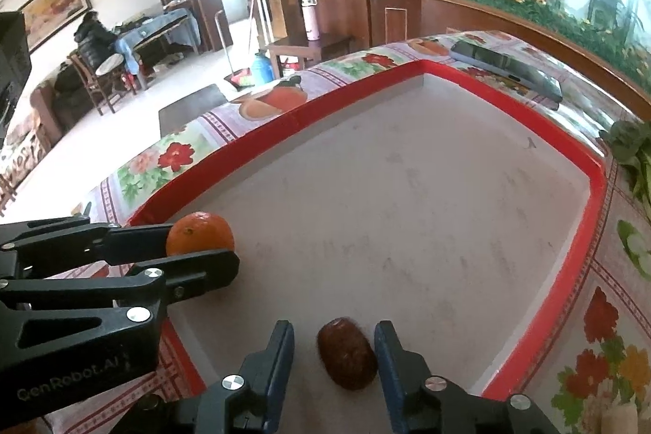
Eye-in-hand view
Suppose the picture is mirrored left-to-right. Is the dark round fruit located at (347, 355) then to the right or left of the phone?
right
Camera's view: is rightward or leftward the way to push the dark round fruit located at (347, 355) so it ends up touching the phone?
rightward
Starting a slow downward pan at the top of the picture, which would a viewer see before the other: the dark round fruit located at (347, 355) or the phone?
the phone
